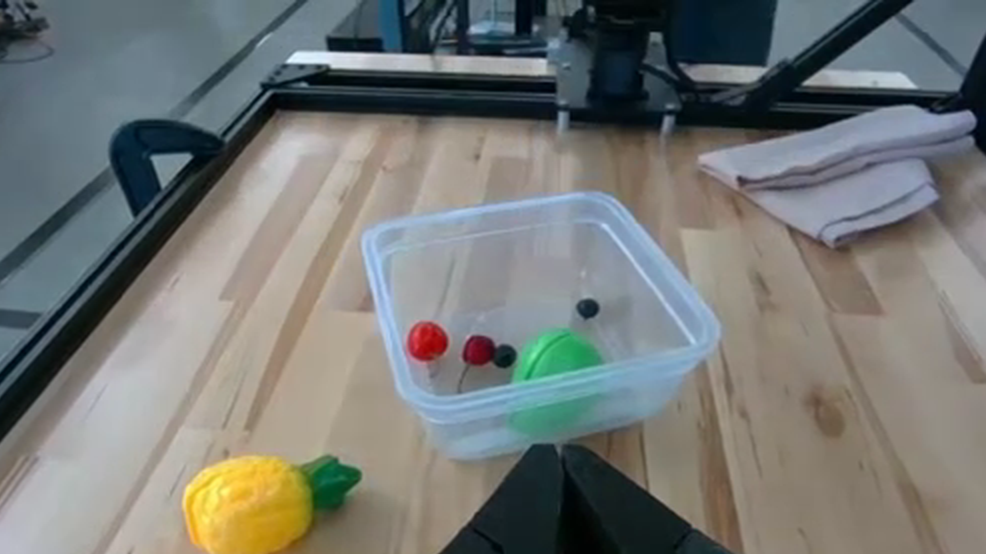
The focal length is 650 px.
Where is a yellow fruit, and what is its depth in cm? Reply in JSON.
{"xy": [255, 497], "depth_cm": 29.0}
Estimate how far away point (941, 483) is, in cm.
34.4
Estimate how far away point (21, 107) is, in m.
3.09
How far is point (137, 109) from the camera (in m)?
3.07
